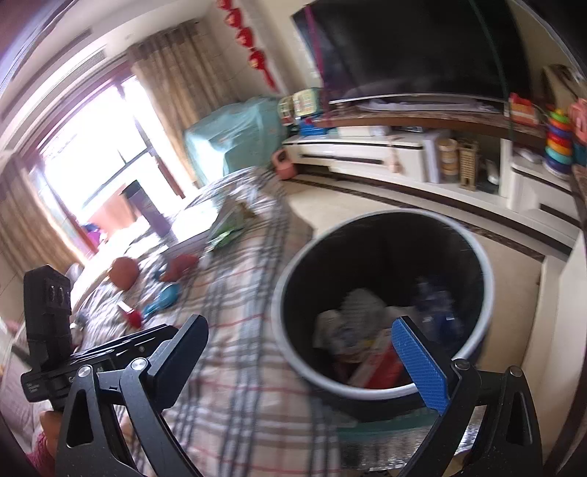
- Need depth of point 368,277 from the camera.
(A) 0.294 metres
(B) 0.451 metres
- (A) 0.294 metres
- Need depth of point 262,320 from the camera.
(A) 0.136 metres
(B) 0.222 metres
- (B) 0.222 metres
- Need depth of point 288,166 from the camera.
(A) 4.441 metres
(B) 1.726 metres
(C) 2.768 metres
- (B) 1.726 metres
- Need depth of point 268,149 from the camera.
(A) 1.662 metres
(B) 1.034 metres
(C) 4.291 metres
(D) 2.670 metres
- (A) 1.662 metres
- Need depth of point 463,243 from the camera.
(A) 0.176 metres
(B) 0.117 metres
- (A) 0.176 metres
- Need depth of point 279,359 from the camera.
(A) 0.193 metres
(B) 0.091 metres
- (A) 0.193 metres
